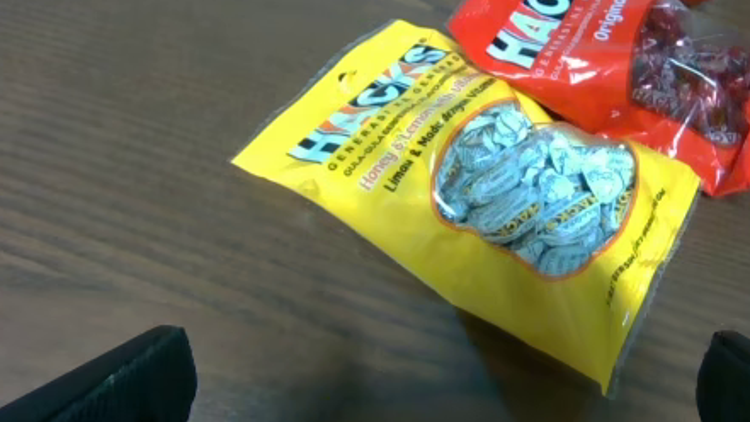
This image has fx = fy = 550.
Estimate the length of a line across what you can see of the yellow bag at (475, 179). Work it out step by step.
Actual size: about 16.0 cm
Edge pixels: (312, 83), (654, 284)
Size in pixels = sqrt((654 - 312)^2 + (284 - 83)^2) = 397 px
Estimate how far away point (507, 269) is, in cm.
19.0
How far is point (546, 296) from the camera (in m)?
0.183
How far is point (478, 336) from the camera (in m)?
0.202
